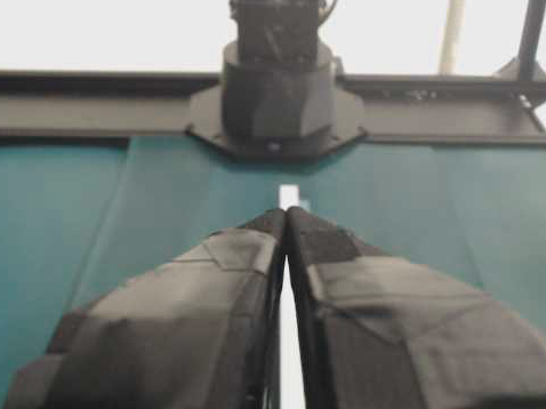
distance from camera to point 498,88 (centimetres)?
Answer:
I'd estimate 82.6 cm.
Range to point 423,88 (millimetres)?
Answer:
Looks like 819 mm.
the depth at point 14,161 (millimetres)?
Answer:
Approximately 647 mm.
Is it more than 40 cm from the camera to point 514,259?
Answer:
Yes
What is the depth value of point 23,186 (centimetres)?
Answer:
I'd say 60.9 cm.
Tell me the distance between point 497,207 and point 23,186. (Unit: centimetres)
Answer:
That's roughly 39.3 cm.
